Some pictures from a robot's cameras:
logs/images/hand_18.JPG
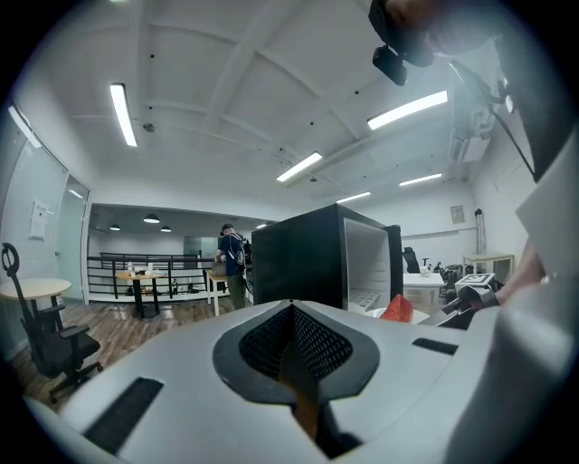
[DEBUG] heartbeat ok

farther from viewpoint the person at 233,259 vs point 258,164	Point 258,164
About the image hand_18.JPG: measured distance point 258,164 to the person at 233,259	2.8m
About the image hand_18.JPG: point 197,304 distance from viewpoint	2.5m
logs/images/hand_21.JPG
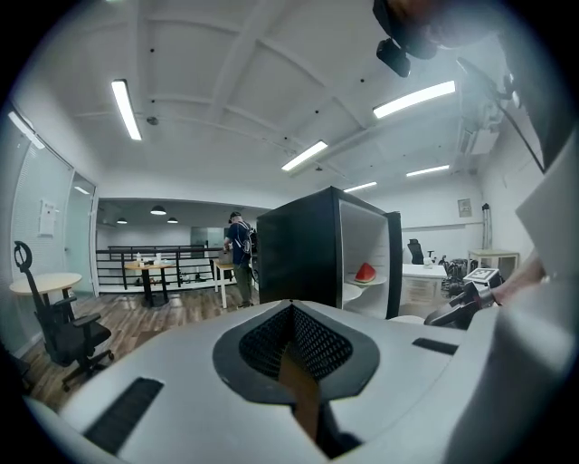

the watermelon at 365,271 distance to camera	0.4m
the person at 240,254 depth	2.0m
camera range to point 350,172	4.1m
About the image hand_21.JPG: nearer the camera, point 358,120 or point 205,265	Point 358,120
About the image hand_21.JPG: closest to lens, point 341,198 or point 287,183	Point 341,198
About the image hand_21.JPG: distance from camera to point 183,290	2.6m
